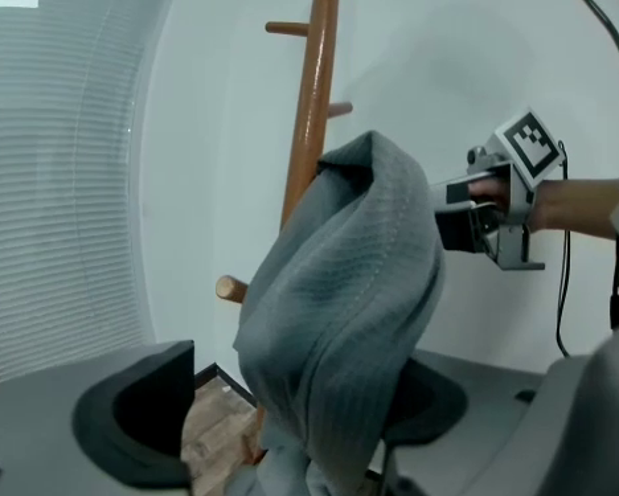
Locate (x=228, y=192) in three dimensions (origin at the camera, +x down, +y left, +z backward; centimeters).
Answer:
(-18.8, 26.8, -61.5)

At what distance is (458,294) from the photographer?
1.161 ft

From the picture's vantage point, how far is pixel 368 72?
14.29 inches

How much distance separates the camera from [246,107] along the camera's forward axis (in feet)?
1.734

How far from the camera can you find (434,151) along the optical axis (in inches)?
13.58

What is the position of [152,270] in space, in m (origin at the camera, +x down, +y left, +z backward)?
(0.070, 0.474, -0.494)

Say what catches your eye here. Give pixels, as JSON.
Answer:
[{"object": "clothing", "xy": [345, 306]}]

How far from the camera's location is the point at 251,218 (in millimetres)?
582

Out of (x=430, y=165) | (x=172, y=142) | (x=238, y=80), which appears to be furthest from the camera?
(x=238, y=80)

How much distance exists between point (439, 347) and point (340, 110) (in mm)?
479

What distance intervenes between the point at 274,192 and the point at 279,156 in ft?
0.322

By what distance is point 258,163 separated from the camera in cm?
53.9

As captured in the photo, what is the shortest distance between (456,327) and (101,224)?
2.902 ft

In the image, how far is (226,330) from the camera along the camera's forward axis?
0.694 m

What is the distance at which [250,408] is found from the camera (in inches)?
25.57

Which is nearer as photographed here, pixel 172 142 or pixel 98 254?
pixel 98 254

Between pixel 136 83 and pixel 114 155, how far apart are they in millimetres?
217

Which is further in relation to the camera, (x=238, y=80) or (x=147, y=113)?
(x=238, y=80)
